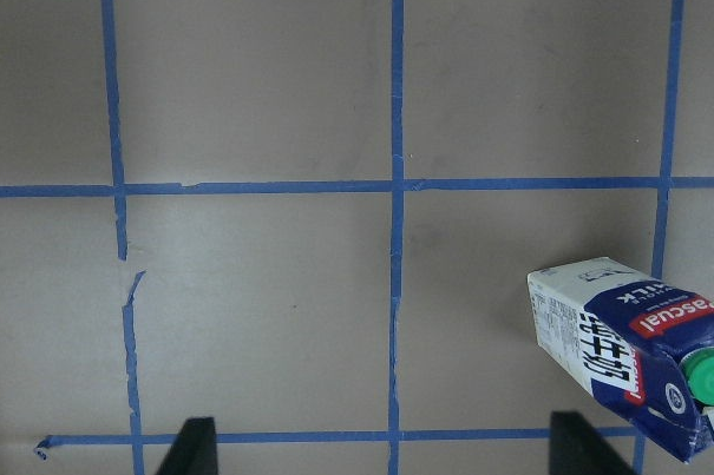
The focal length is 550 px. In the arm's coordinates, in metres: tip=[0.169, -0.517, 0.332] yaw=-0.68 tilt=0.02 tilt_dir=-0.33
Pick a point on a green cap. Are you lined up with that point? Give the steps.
Green cap: pixel (692, 363)
Where the gripper would land: (349, 257)
Gap right in the image ≈ 0.192 m
Gap up in the image ≈ -0.039 m
Image right, in the arm's axes = (cos(yaw), sin(yaw)) = (cos(-0.68), sin(-0.68)) = (0.778, -0.629)
Image up, in the arm's axes = (-sin(yaw), cos(yaw)) = (0.629, 0.778)
Move = gap right × image right + gap up × image up = 0.192 × (0.778, -0.629) + (-0.039) × (0.629, 0.778) = (0.125, -0.151) m
Target = tip + move = (0.169, -0.517) + (0.125, -0.151) = (0.294, -0.668) m
Length of the move = √(0.125² + (-0.151)²) = 0.196 m
Lined up (within 0.02 m)? 0.196 ≥ 0.02, so no
